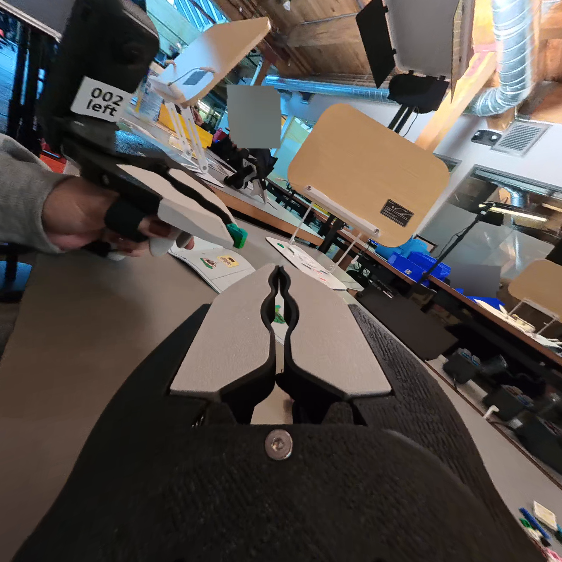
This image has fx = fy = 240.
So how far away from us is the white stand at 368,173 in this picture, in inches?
22 in

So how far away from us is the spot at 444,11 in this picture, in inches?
21 in

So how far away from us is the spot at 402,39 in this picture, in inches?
26 in

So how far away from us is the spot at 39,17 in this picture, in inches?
23 in

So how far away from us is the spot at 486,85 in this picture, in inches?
106 in

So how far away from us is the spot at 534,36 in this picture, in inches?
73 in

